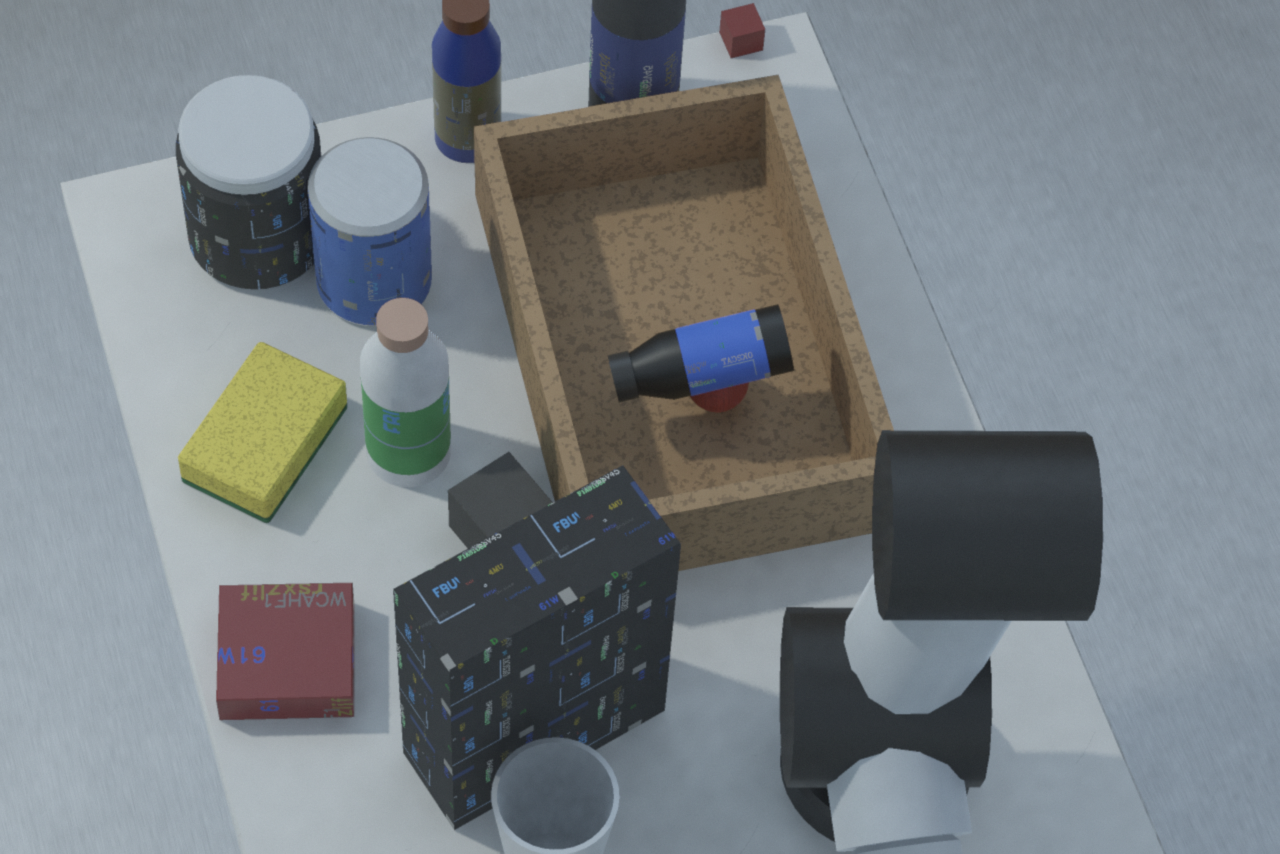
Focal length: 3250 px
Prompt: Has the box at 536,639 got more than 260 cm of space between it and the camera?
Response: no

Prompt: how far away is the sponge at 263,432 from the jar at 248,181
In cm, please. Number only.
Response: 15

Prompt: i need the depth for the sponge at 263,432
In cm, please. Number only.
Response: 199

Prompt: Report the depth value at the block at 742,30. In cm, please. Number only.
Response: 217

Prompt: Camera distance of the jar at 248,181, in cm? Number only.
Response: 198

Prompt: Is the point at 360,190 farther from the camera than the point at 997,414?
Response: no

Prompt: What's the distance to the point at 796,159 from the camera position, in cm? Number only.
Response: 206

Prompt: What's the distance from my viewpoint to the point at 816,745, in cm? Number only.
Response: 153

